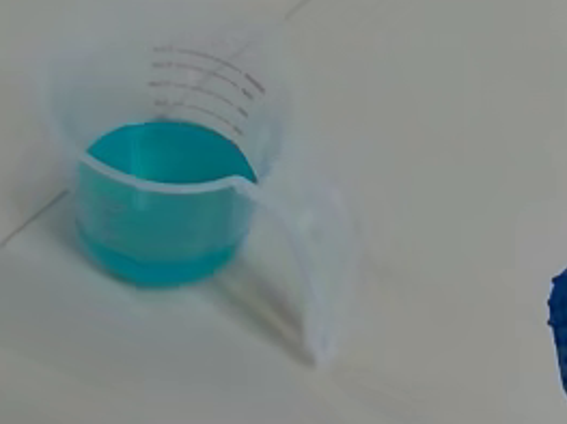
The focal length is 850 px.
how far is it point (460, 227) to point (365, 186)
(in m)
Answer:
0.05 meters
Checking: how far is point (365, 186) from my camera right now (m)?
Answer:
0.41 meters
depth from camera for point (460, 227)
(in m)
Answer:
0.40 meters
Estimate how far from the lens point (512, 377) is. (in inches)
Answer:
14 inches
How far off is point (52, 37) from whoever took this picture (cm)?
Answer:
45 centimeters
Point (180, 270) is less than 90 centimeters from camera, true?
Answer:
yes
